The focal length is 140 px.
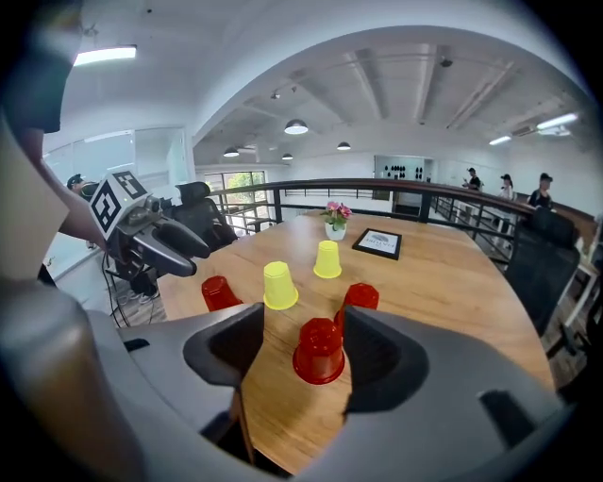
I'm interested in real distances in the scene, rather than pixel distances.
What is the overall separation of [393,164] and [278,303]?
21.648 ft

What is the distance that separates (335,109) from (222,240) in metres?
4.88

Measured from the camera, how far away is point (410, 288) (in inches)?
10.95

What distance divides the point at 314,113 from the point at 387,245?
5069 mm

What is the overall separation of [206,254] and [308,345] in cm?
22.2

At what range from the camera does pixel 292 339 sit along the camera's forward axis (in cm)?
20.8

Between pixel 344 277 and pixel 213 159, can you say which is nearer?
pixel 344 277

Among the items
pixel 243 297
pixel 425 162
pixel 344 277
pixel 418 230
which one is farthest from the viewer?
pixel 425 162

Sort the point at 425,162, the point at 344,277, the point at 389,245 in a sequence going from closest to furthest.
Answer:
the point at 344,277, the point at 389,245, the point at 425,162

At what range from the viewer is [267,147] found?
5.15 metres

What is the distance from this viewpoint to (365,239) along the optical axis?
512 mm

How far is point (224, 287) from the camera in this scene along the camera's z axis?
0.22m

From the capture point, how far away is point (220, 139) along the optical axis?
384.8 centimetres

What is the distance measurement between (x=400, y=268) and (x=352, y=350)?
0.37 m

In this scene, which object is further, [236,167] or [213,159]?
[236,167]

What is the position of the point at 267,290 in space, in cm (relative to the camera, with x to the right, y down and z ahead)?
(-6.6, 9.5, 26.5)

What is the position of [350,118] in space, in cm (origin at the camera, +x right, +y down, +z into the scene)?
(162.4, -408.3, 371.4)

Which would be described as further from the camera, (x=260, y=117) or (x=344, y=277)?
(x=260, y=117)

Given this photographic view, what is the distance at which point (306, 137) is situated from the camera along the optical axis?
5.17 meters

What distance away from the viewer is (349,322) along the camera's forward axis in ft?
0.27

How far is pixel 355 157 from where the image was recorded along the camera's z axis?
194.30 inches

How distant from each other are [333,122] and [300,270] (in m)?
5.66

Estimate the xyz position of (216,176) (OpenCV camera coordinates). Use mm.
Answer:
(-3250, -2435, 4719)
